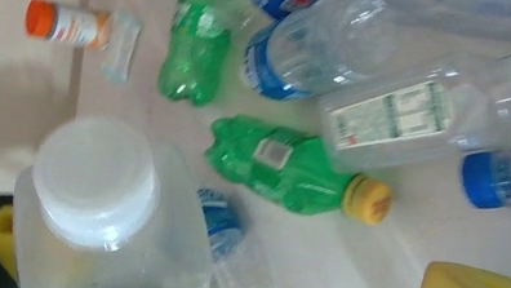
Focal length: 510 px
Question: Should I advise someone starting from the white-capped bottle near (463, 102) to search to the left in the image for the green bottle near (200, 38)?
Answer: Yes.

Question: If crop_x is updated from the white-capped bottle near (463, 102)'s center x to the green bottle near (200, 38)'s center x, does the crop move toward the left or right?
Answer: Left.

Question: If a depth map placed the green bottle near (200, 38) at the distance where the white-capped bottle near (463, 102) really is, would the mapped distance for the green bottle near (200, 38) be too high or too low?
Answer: Too low.

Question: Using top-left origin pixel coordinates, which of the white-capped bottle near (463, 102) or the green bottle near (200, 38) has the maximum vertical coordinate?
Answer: The white-capped bottle.

